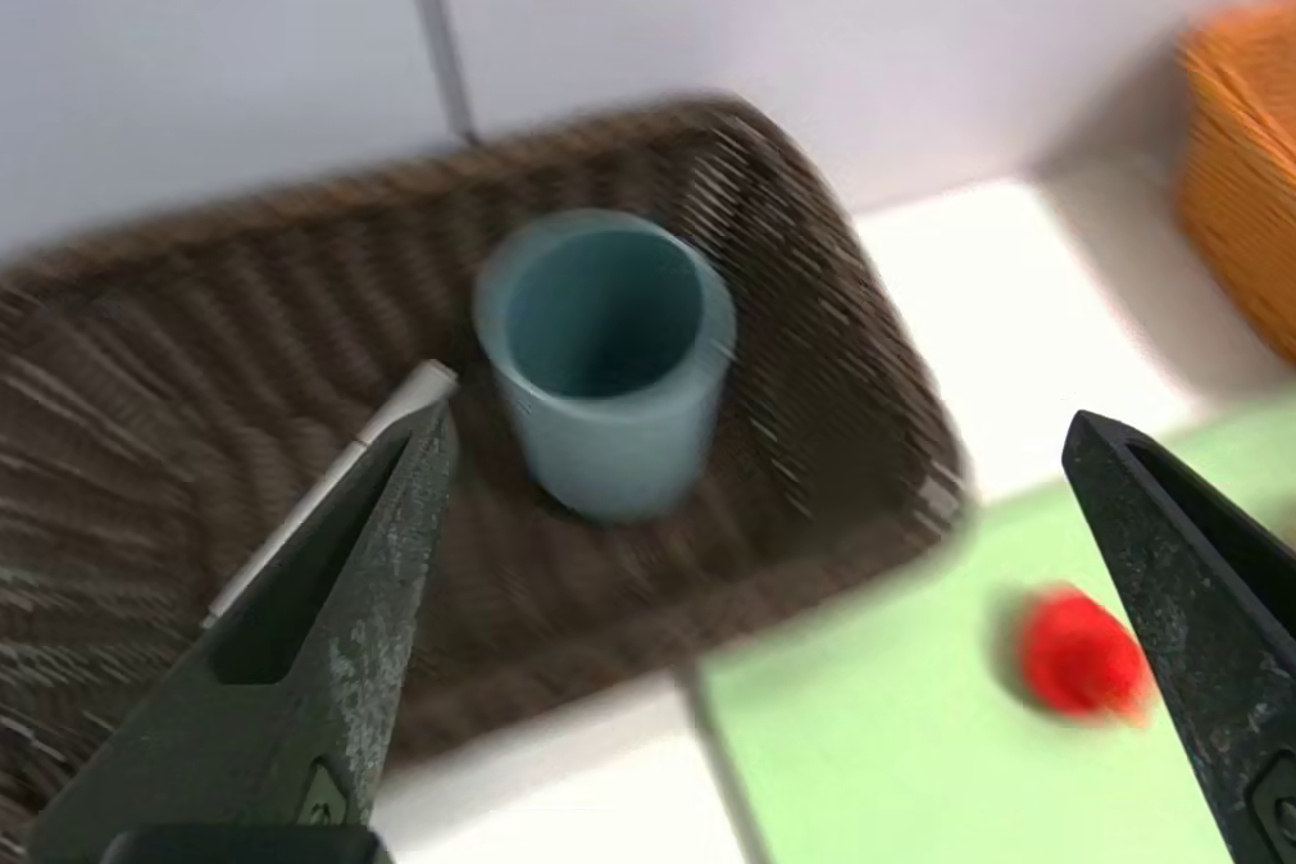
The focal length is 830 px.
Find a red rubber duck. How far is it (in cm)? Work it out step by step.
Position in the image: (1085, 664)
Edges: (1076, 716), (1101, 608)
Size in the image = sqrt((1101 - 1076)**2 + (716 - 608)**2) = 111 px
Actual size ~ 4.2 cm
Distance from the camera = focal length * actual size / size in the image = 830 * 4.2 / 111 = 31.4 cm
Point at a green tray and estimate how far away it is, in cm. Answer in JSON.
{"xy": [919, 789], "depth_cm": 31.2}
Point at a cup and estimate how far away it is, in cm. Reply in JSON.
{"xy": [600, 301], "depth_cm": 29.6}
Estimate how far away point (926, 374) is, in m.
0.27
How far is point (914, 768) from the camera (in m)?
0.32
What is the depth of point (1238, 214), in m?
0.39
